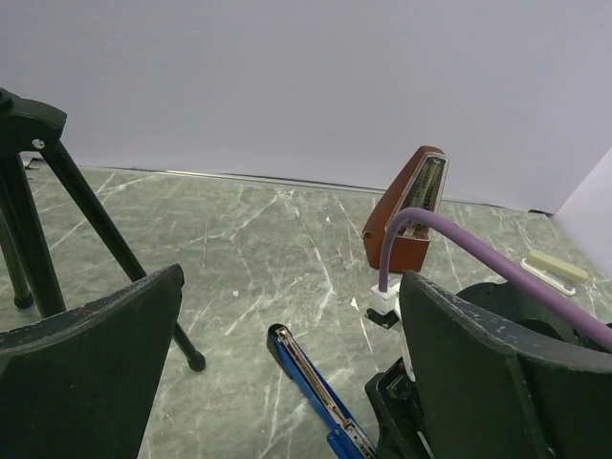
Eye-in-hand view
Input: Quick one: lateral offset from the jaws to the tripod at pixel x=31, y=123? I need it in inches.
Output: Maybe 5.7 inches to the left.
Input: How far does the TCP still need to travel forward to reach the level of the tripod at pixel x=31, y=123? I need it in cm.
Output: 9.2 centimeters more.
